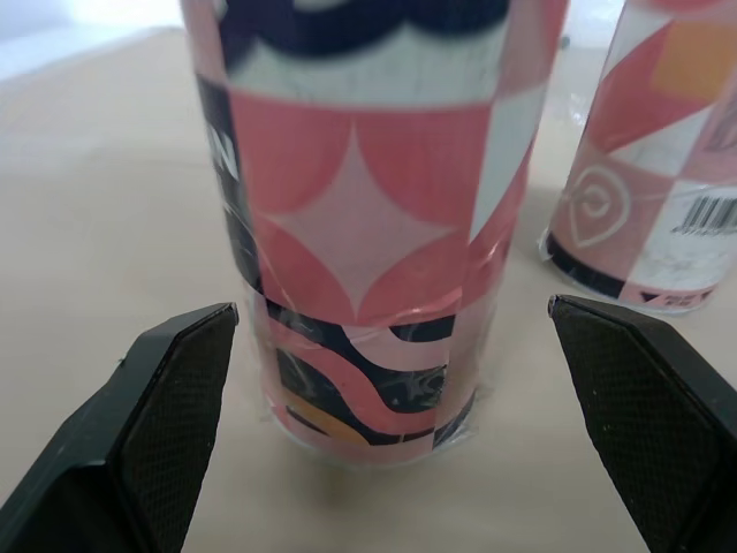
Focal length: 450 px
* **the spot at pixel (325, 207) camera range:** 7.3 centimetres
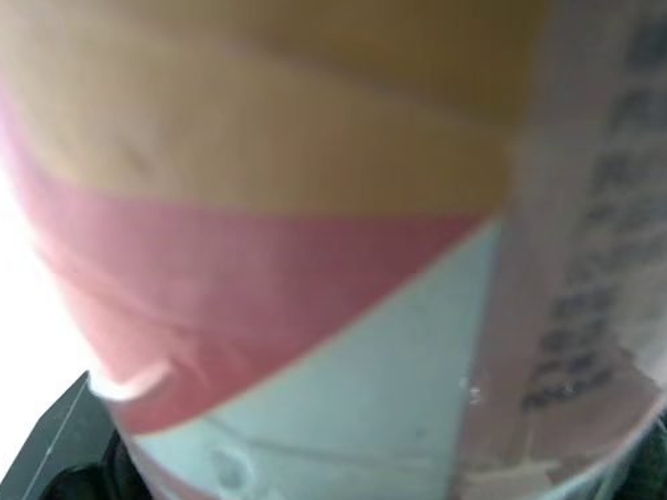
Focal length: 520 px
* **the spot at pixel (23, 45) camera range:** 5.0 centimetres
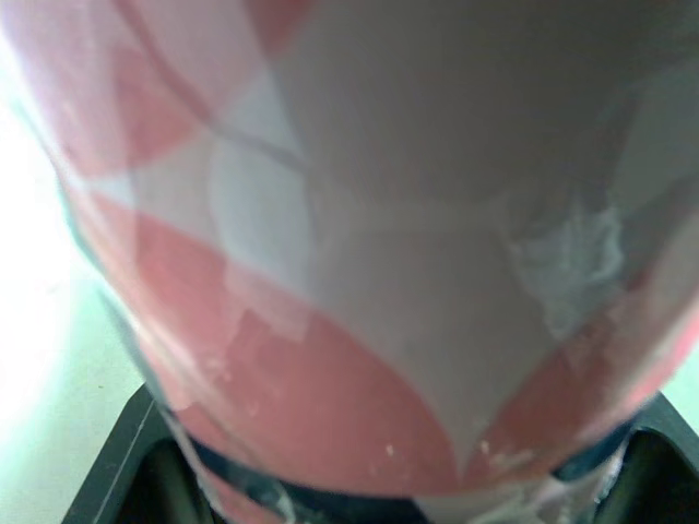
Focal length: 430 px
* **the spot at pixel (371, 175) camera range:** 11.7 centimetres
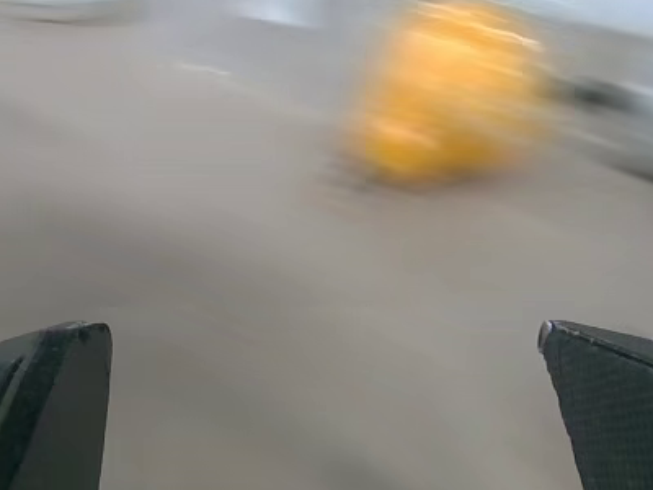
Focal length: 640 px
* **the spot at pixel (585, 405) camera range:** 9.2 centimetres
